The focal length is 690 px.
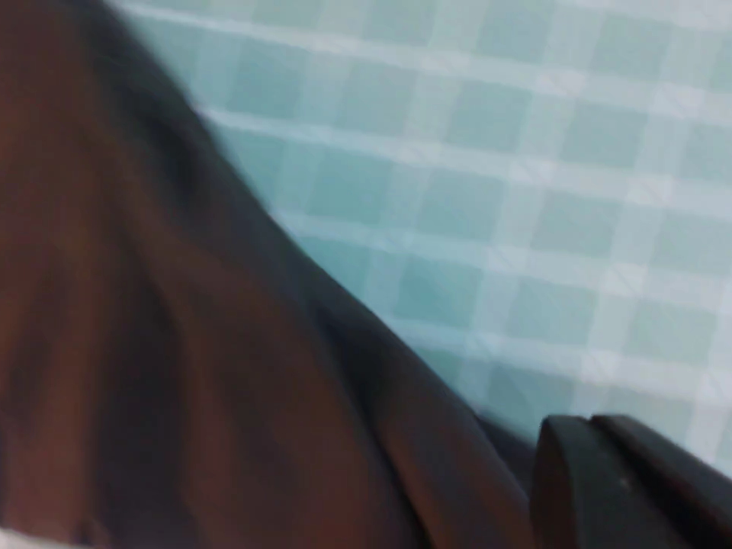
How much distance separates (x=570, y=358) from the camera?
10.31 inches

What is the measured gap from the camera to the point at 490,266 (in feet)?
0.873

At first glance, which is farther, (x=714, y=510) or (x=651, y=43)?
(x=651, y=43)

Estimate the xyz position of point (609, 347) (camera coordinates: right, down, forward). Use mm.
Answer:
(90, 27, 262)

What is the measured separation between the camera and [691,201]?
26.0cm

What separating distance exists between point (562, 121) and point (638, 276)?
6.4 centimetres

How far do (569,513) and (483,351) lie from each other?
178mm

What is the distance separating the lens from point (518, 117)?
26.3 centimetres

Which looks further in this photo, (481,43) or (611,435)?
(481,43)

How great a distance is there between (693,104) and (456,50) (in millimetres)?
88

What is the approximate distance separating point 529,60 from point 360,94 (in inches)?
2.51

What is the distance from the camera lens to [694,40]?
0.259m

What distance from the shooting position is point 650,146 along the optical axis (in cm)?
26.0

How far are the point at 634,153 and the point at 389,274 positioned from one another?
10.0cm

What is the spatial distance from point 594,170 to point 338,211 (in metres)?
0.096

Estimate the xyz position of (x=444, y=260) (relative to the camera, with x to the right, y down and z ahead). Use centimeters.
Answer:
(3.0, -0.5, 26.5)

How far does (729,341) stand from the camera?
259 mm

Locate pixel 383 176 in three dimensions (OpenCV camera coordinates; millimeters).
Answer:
(7, -38, 270)

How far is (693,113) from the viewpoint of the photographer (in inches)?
10.22

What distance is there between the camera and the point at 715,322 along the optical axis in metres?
0.260

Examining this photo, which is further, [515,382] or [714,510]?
[515,382]
